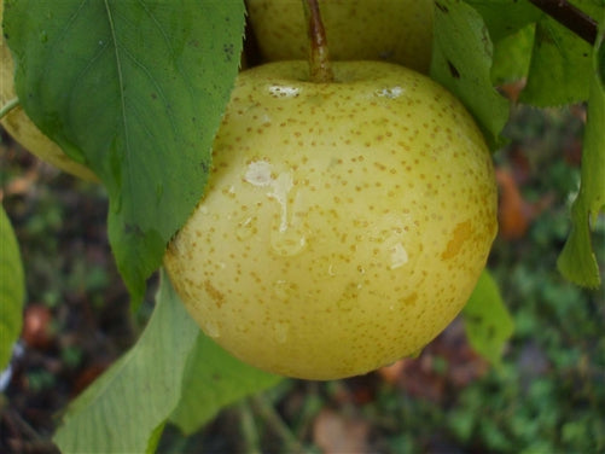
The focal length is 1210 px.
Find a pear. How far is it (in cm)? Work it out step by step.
Position in the image: (336, 219)
Edge pixels: (225, 347), (447, 93)
Apparent size = √((447 − 225)² + (347 − 93)²) = 337 px
Real size ≈ 8.1 cm
Distance from the camera = focal length × real size ÷ apparent size = 1210 × 8.1 ÷ 337 = 29.1 cm
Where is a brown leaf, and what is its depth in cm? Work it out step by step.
Position in the image: (511, 207)
Edge pixels: (504, 169), (516, 238)
Apparent size = √((516 − 504)² + (238 − 169)²) = 70 px
Real size ≈ 4.4 cm
Distance from the camera = focal length × real size ÷ apparent size = 1210 × 4.4 ÷ 70 = 76.1 cm
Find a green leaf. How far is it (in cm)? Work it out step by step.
Position in the image: (215, 384)
Edge pixels: (170, 417), (245, 364)
Apparent size = √((245 − 170)² + (417 − 364)²) = 92 px
Real size ≈ 3.0 cm
Distance from the camera = focal length × real size ÷ apparent size = 1210 × 3.0 ÷ 92 = 39.5 cm
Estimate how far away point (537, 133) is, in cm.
76.8
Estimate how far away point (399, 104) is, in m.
0.293
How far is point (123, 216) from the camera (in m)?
0.288
